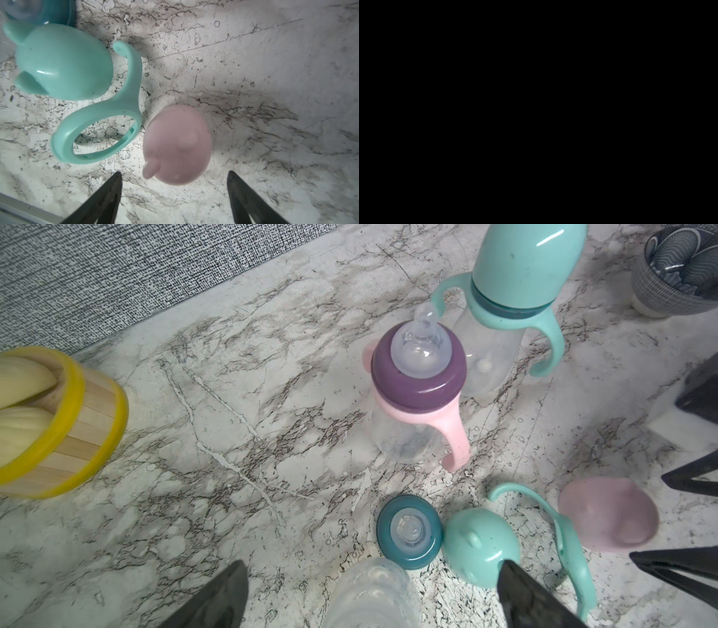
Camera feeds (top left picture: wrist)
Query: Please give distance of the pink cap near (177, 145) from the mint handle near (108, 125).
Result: approx 10.2 centimetres
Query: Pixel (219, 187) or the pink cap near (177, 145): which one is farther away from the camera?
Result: Pixel (219, 187) is deeper.
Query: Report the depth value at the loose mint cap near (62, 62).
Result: Around 10.0 centimetres.
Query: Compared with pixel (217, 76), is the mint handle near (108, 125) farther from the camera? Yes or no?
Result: yes
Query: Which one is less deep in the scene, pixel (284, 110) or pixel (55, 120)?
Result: Pixel (284, 110) is in front.
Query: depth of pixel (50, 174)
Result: About 16.9 centimetres from the camera.
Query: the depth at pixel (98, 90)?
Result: Its depth is about 13.5 centimetres.
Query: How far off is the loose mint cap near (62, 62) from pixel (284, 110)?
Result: Around 20.7 centimetres, point to point.
